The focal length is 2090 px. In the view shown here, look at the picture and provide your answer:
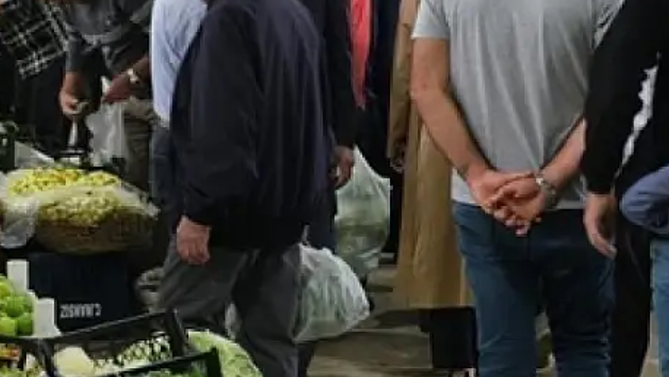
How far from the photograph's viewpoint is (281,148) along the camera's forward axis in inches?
217

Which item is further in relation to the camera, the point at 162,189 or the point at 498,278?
the point at 162,189

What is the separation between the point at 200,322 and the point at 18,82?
3900 millimetres

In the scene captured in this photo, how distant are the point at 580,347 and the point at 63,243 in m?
2.54

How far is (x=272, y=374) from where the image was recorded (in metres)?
5.84

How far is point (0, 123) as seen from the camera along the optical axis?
330 inches

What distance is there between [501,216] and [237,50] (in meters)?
0.87

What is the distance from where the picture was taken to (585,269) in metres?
5.04

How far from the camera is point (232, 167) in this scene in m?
5.37

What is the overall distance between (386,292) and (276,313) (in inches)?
119

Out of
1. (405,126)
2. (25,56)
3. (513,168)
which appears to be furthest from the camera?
(25,56)

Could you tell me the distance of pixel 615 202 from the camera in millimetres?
4926

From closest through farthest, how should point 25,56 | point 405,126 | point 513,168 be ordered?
1. point 513,168
2. point 405,126
3. point 25,56

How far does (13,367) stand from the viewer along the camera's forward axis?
4.88 metres

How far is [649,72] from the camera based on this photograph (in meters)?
5.05

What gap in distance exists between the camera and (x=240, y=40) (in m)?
5.40

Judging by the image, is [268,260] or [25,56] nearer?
[268,260]

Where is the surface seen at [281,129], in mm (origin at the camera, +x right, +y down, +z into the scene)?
(-140, -156, 5499)

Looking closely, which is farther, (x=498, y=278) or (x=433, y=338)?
(x=433, y=338)

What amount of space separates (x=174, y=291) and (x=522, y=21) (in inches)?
50.0

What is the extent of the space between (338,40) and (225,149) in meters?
1.35

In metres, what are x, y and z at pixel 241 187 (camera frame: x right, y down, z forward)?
(-0.24, 0.00, 5.39)

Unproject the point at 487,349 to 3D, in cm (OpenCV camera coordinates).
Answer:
(37, 39, 515)
